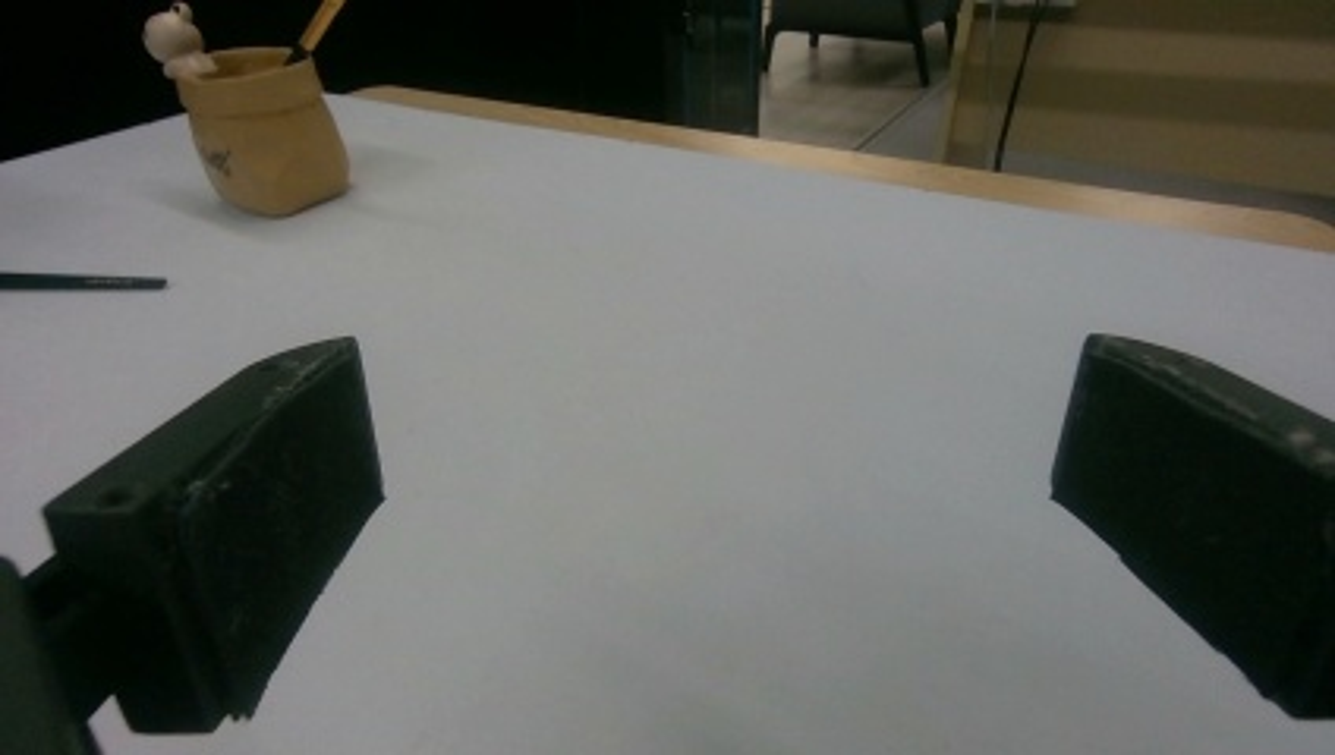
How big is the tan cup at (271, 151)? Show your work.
Physical span ≈ 10.0 cm
Edges: (235, 52), (293, 212)
Span in pixels = √((293 − 235)² + (212 − 52)²) = 170 px
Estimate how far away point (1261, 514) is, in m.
0.060
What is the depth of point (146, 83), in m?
1.049
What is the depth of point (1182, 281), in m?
0.291
